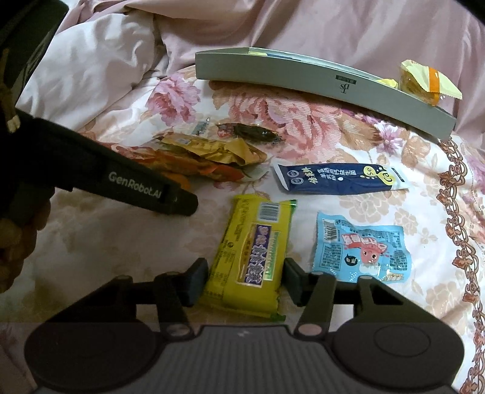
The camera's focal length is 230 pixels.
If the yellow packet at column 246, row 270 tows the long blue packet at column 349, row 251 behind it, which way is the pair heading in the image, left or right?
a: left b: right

a: left

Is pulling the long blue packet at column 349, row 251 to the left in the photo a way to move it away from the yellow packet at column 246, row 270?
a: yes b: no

b: no

